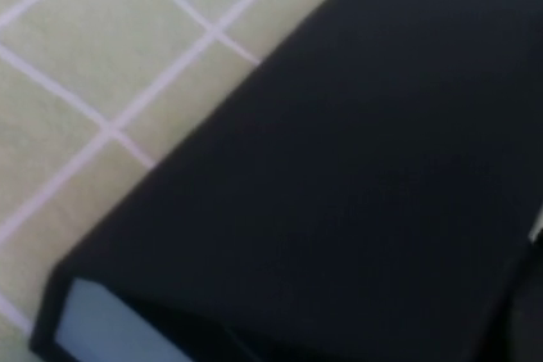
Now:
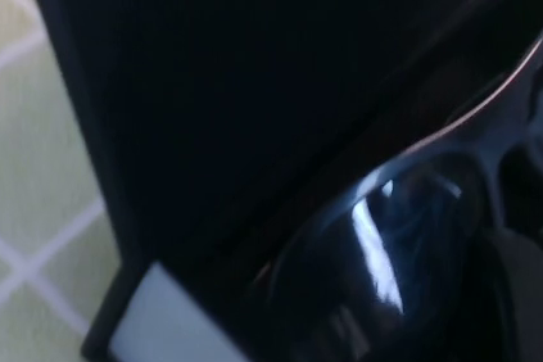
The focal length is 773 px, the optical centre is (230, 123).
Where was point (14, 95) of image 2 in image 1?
out of view
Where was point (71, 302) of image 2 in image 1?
[8, 295]
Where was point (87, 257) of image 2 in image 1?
[24, 251]
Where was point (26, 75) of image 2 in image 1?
out of view
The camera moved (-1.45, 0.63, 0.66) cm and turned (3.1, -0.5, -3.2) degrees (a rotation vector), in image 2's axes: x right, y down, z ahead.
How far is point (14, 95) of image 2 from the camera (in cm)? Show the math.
Match in image 1: out of view, so can't triangulate
Depth: about 16.6 cm
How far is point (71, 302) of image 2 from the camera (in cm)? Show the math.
Match in image 1: (8, 295)
Lens distortion: small
Without the rotation = (8, 295) rotated by (-3.1, 0.5, 3.2) degrees = (2, 326)
Disparity in x = 2 - 71 = -69 px
Pixels from centre = 2 - 230 = -228 px
Depth = (focal length * move right - pixels from centre * move ahead) / disparity = (773 * (-1.45) - (-228) * 0.66) / (-69) = (-1120.85 - (-150.48)) / (-69) = -970.37 / (-69) = 14.1 cm
